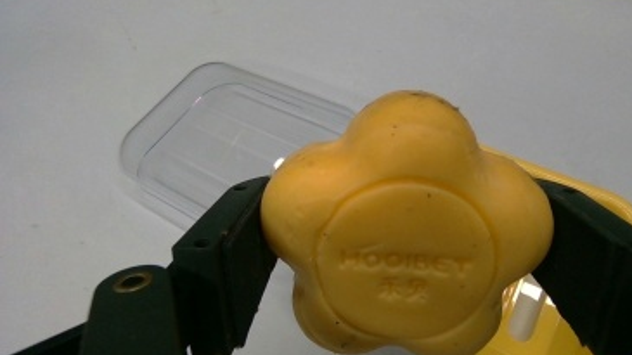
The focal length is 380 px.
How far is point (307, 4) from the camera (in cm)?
30.1
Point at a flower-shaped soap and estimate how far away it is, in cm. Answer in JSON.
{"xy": [409, 219], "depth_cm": 6.6}
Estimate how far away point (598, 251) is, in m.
0.070
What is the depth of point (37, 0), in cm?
34.2
